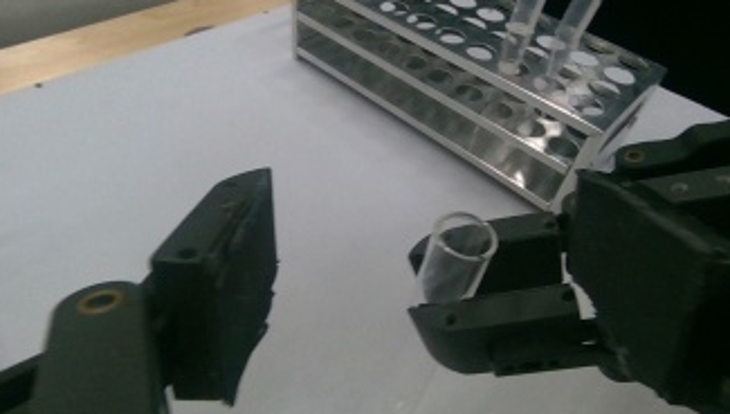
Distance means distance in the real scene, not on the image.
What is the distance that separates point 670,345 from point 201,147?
11.68 inches

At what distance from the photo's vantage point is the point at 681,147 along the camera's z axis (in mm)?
139

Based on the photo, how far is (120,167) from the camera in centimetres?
29.9

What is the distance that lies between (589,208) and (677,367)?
0.034 metres

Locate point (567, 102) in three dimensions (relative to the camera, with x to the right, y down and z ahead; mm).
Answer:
(112, -58, 266)

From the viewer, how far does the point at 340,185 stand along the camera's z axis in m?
0.307

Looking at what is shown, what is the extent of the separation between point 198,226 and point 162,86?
318 millimetres

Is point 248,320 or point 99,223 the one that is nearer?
point 248,320

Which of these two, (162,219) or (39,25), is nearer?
(162,219)

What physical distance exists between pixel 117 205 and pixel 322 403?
6.40 inches

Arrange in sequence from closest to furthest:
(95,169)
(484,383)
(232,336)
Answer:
1. (232,336)
2. (484,383)
3. (95,169)

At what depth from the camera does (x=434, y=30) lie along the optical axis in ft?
1.006

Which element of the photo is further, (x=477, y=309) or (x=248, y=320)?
(x=477, y=309)

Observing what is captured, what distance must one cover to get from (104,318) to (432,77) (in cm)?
28.7

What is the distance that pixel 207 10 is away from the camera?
0.486 metres

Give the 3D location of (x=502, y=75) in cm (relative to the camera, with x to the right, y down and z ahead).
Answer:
(8.0, -7.7, 28.1)

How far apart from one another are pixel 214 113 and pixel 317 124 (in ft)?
0.239

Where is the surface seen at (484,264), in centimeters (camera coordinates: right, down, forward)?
(3.1, 1.5, 12.8)

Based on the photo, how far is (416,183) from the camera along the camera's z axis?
0.314 m

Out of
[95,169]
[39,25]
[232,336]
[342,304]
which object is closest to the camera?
[232,336]

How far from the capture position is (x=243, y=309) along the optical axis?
0.274 ft

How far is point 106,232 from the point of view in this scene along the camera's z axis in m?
0.265

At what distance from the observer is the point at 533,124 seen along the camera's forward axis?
11.44 inches
